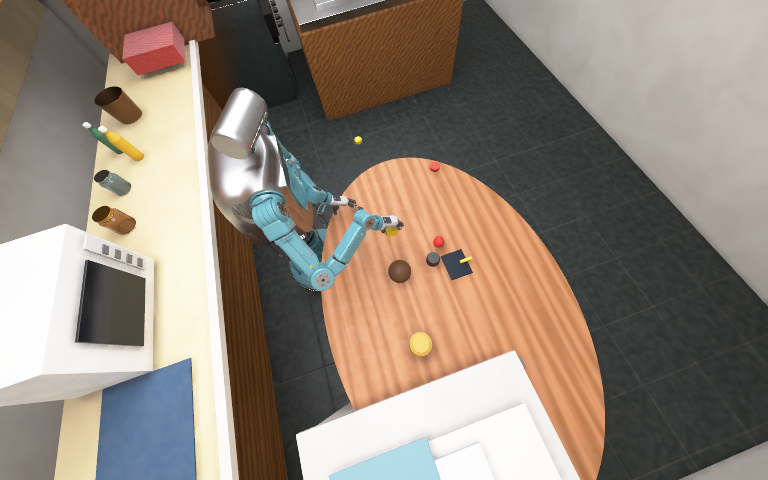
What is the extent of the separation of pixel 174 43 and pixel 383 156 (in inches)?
65.13

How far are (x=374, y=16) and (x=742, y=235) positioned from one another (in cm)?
304.0

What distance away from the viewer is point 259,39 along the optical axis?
243.9cm

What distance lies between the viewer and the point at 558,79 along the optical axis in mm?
2847

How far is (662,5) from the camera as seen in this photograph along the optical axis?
1872mm

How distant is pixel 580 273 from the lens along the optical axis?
80.70 inches

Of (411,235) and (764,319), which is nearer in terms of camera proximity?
(411,235)

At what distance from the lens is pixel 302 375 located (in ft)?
6.290

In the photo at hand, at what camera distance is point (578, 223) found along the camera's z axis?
2.208 meters

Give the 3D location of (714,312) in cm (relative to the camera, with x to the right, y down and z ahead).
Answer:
(223.5, 49.0, 187.7)

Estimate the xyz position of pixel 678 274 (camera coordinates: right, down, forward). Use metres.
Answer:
(2.115, 0.248, 1.994)

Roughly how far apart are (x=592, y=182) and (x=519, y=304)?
1772mm

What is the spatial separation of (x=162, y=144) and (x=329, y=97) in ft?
4.967

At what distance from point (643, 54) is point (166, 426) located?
3.583 m

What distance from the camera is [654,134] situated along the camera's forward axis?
2.175m

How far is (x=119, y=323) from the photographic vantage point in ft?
3.332

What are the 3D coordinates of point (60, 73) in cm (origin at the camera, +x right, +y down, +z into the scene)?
(-273.9, -141.0, 235.0)

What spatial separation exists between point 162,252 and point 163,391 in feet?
2.033

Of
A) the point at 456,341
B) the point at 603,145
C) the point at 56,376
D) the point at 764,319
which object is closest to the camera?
the point at 56,376

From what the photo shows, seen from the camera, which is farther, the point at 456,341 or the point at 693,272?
the point at 693,272

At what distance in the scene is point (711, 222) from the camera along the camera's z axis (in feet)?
6.598

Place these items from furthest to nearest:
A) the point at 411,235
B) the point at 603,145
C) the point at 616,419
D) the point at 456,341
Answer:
the point at 603,145
the point at 616,419
the point at 411,235
the point at 456,341

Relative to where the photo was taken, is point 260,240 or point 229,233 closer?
point 260,240
